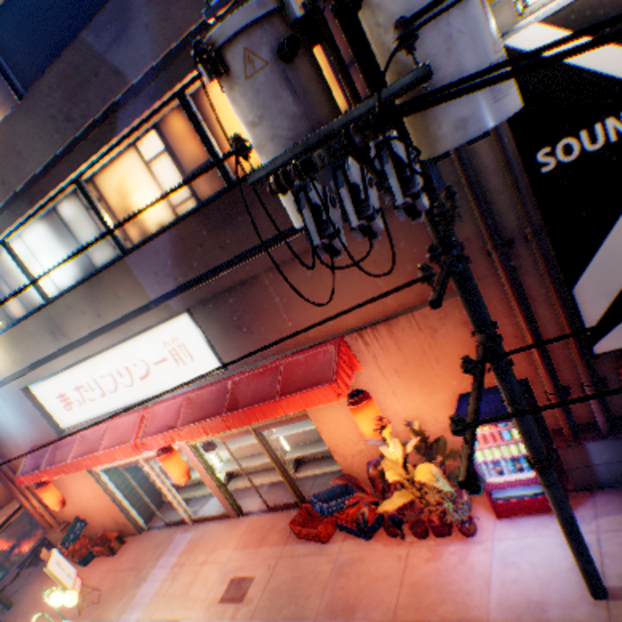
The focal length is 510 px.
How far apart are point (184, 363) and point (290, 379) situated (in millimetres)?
2947

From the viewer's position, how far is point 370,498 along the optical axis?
30.0 feet

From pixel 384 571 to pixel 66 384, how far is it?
29.1 ft

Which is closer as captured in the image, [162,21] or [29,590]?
[162,21]

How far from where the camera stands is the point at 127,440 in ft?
36.2

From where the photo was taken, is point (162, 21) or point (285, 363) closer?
point (162, 21)

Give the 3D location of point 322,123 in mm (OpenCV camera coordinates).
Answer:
(75, -1457, 4372)

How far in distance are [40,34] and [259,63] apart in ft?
24.9

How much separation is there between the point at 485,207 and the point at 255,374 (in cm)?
497

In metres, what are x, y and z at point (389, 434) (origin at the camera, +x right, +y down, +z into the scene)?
(1.30, 2.10, 8.43)

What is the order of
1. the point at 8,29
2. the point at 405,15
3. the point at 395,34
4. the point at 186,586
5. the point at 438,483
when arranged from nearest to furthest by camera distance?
1. the point at 395,34
2. the point at 405,15
3. the point at 438,483
4. the point at 8,29
5. the point at 186,586

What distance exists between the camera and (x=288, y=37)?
4.25 m

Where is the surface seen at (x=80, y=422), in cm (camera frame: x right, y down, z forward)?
(-613, 301, 1299)

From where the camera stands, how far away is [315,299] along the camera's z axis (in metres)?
9.19

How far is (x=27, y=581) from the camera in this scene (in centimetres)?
1494

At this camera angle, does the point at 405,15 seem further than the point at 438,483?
No

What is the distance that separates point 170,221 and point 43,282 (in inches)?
169

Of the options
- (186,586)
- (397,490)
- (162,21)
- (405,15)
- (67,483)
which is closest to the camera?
(405,15)

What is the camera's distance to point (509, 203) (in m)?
7.29

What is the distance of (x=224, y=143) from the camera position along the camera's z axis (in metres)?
9.32

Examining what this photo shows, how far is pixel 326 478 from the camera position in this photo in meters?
12.1

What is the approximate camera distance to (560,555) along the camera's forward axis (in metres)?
7.35

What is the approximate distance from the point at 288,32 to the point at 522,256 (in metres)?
4.72
